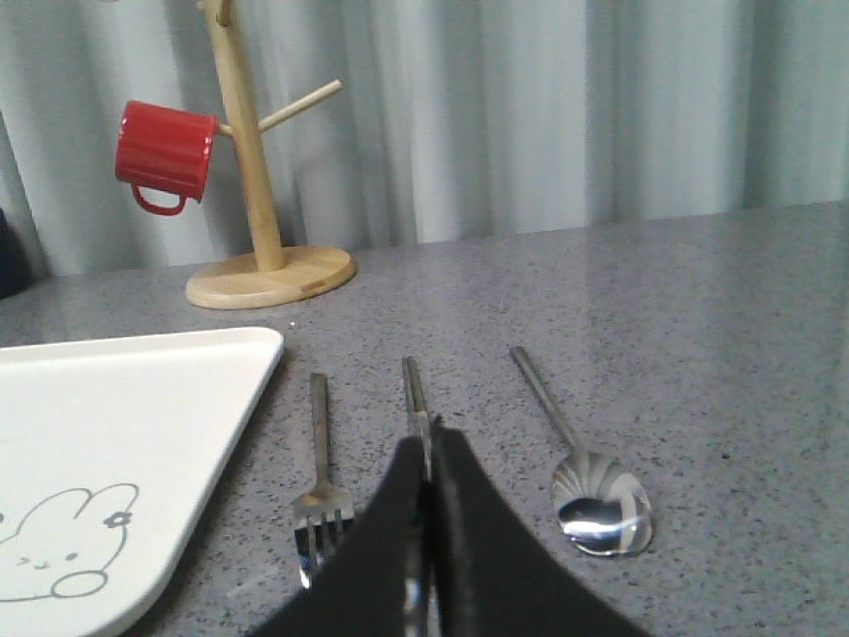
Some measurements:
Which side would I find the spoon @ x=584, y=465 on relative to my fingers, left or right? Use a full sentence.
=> Relative to my fingers, the spoon @ x=584, y=465 is on my right.
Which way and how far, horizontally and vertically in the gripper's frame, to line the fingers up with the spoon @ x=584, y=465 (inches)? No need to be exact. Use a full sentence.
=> To center the spoon @ x=584, y=465 on the tool axis, the gripper moves 3 inches to the right and 4 inches down.
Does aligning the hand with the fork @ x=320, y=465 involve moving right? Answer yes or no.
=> No
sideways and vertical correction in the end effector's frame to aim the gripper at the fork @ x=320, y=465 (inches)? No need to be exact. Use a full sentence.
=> The sideways and vertical offset from the gripper's axis to the fork @ x=320, y=465 is 2 inches to the left and 4 inches down.
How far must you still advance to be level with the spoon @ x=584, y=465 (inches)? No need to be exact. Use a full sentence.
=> The axial distance from the jaws to the spoon @ x=584, y=465 is 6 inches.
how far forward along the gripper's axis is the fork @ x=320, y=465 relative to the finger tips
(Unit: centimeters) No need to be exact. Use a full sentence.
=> The forward distance from the fingertips along the tool axis to the fork @ x=320, y=465 is 16 centimeters.
